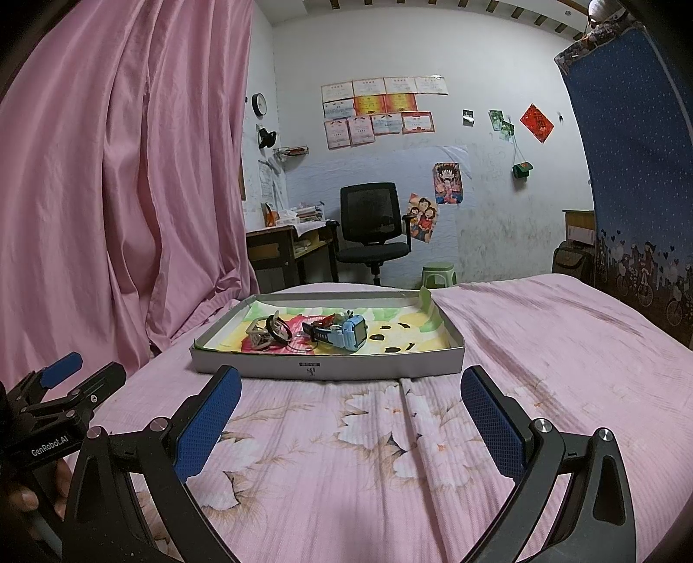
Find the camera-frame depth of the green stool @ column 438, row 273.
~1934 millimeters

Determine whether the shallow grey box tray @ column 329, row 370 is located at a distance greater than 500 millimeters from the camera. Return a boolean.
false

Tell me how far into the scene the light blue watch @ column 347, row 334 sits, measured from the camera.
~335 millimeters

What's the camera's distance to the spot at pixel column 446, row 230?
~2105 millimeters

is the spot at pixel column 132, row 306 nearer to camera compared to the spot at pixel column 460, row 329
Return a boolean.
false

